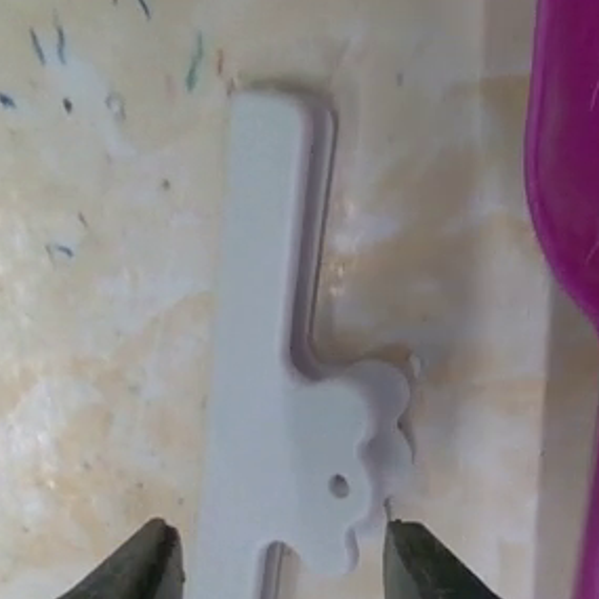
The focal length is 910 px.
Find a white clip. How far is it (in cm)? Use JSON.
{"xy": [307, 448], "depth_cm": 19.5}
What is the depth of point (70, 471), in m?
0.226
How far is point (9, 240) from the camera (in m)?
0.209
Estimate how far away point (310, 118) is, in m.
0.179
